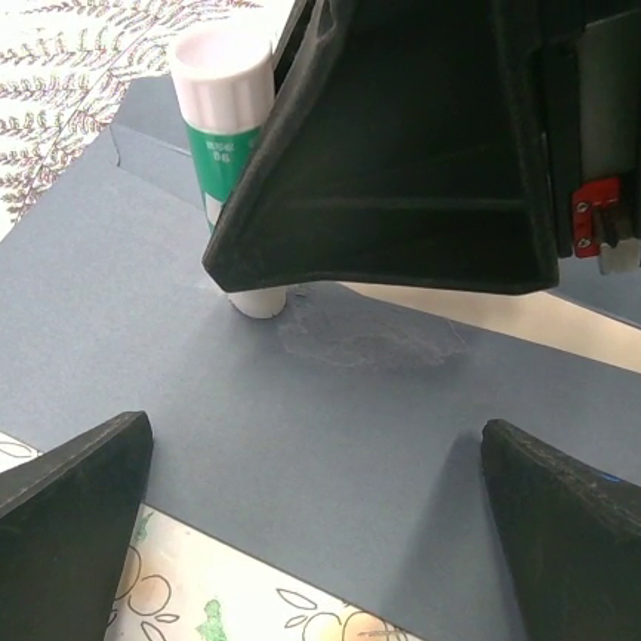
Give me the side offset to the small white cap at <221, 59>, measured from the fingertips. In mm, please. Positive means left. 17
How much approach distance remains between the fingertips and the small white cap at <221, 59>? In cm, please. 2.9
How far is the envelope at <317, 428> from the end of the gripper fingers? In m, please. 0.007
